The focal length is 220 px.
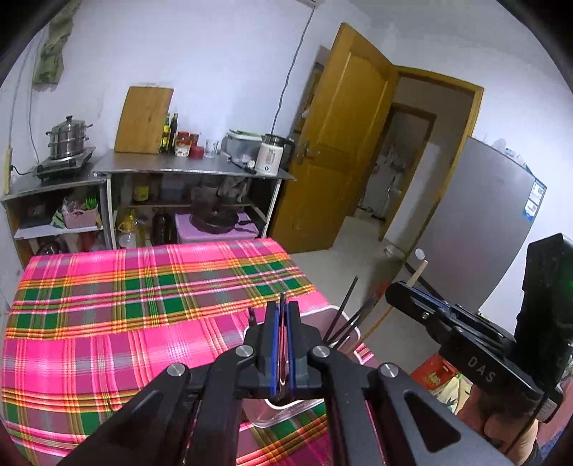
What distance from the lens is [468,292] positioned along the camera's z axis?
757mm

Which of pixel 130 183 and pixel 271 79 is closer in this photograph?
pixel 130 183

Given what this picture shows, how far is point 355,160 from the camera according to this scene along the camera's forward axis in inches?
66.84

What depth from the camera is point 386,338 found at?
1258 mm

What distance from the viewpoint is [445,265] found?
2.844 ft

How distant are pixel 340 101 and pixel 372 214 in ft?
9.084

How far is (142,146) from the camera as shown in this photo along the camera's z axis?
41.59 inches

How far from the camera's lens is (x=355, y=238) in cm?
277.0

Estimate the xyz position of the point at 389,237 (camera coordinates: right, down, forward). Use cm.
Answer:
(151.8, -19.1, 290.2)

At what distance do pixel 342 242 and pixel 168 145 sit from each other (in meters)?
2.083

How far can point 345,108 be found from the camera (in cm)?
131.3

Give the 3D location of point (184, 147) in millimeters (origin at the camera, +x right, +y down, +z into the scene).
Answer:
(-620, -641, 1167)

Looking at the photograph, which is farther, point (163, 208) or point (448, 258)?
point (163, 208)

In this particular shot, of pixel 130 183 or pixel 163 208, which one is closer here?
pixel 130 183

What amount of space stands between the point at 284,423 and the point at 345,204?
1965mm

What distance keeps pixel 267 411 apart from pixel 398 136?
394.1cm

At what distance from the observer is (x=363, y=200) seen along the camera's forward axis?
355.2cm

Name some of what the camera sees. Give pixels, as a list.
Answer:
- thin reddish utensil (282,343)
